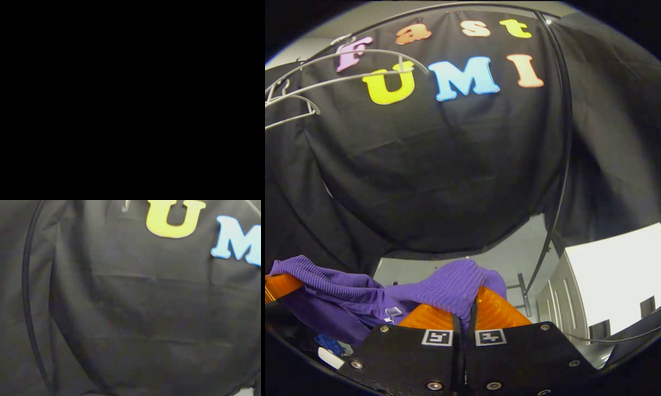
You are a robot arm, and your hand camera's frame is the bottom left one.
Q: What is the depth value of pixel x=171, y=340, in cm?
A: 97 centimetres
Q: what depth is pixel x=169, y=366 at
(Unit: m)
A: 0.98 metres
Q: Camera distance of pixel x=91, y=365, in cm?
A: 107 centimetres
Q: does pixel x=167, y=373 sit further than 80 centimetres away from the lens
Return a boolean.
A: true
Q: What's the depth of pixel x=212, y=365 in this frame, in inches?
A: 37 inches
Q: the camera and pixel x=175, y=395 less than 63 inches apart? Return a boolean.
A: true
